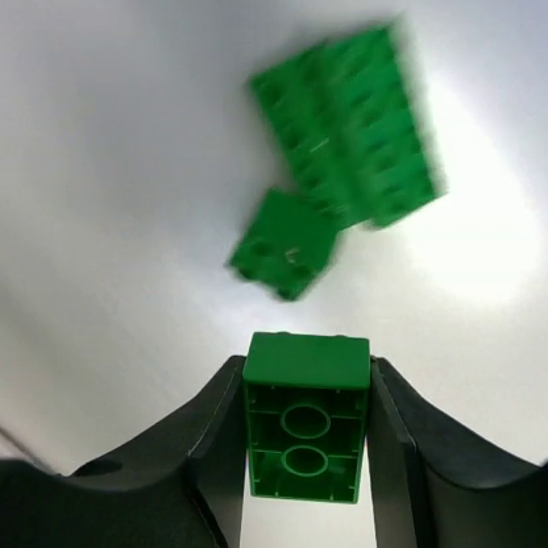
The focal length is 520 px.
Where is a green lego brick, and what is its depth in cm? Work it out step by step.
Pixel: (285, 249)
Edges: (266, 284), (310, 206)
Span in the image = √((310 − 266)² + (284 − 206)²) = 90 px
True span ≈ 3.3 cm
Depth = focal length × true span / span in the image = 520 × 3.3 / 90 = 19.1 cm
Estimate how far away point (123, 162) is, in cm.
19.7
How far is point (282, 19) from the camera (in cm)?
17.7
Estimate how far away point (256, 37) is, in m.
0.179
